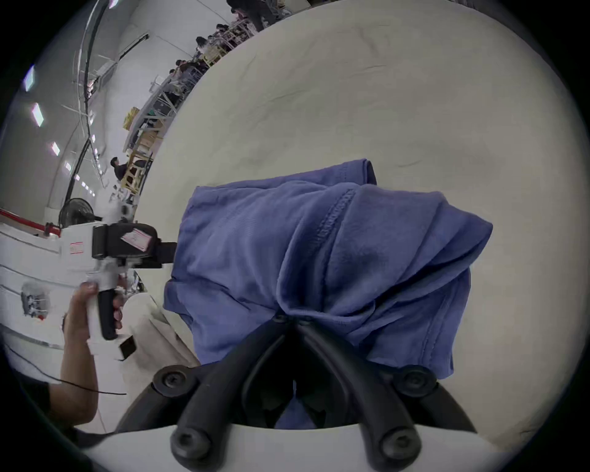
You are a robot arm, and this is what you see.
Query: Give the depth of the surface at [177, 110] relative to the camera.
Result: Approximately 4.77 m.
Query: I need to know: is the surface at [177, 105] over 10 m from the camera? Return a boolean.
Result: False
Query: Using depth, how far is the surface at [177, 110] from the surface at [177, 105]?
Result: Looks like 0.88 m.
